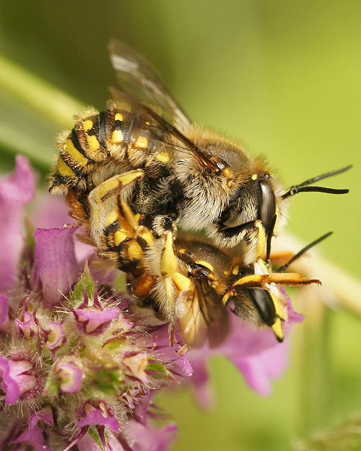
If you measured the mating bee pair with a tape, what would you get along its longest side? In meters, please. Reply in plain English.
Looks like 0.019 m.
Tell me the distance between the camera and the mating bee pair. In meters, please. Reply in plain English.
Depth: 0.048 m.
